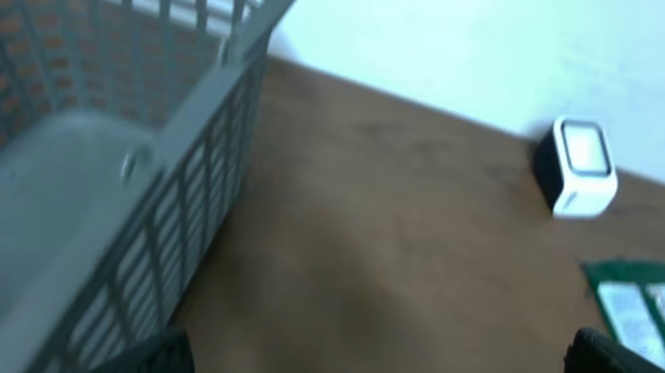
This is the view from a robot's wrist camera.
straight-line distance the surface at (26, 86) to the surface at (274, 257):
31 cm
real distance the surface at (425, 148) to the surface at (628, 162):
35 cm
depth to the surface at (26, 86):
49 cm
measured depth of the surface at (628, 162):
69 cm
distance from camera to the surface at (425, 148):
65 cm
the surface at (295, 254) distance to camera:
51 cm
